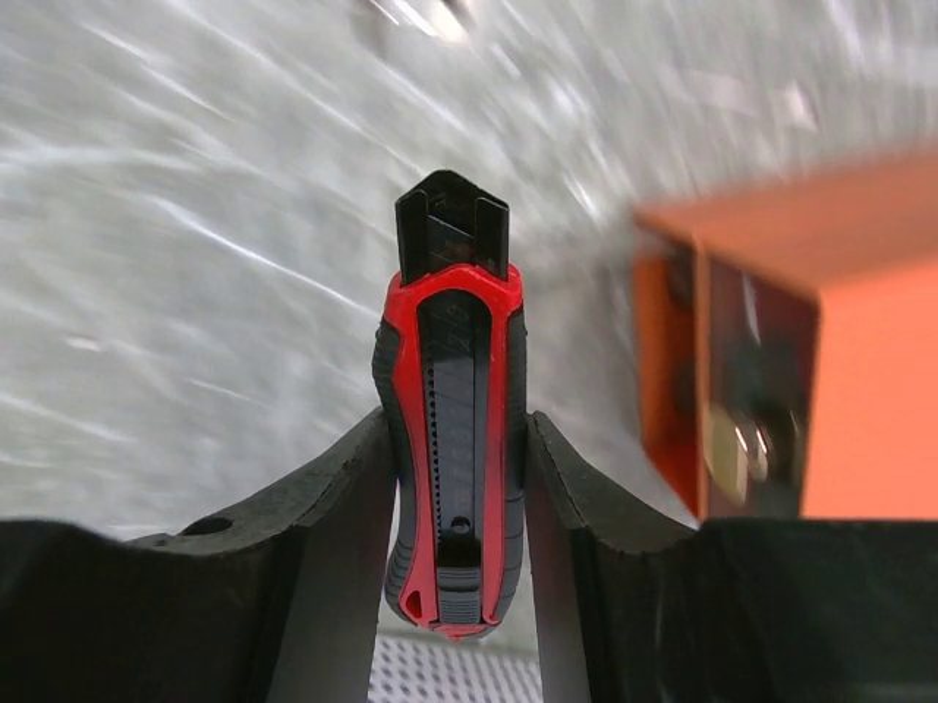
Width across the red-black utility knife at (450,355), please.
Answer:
32 millimetres wide.
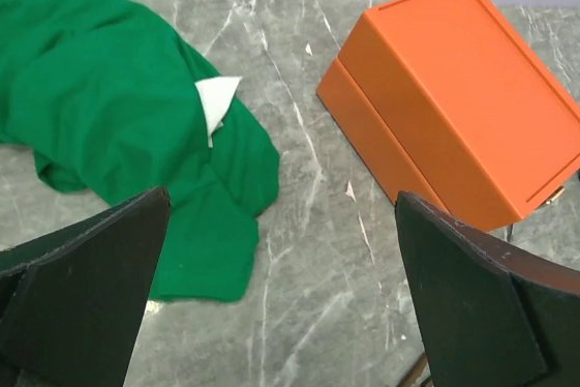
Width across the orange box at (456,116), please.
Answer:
228 millimetres wide.
